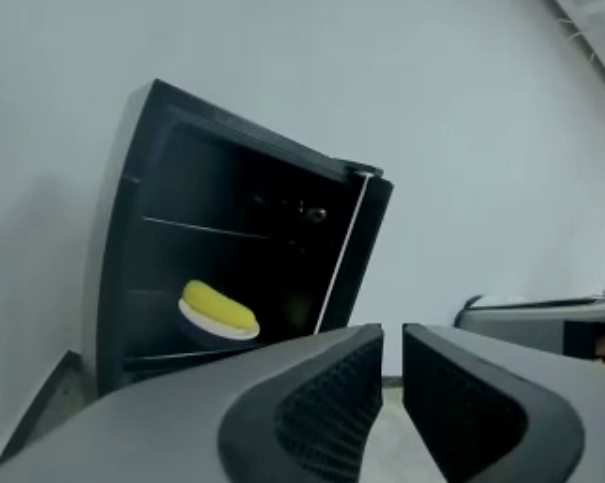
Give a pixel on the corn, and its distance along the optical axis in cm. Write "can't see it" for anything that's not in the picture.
x=220, y=309, 61.9cm

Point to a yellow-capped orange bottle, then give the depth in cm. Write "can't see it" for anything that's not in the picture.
can't see it

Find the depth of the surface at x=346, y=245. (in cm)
52.8

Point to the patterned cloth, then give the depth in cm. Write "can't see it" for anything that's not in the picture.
can't see it

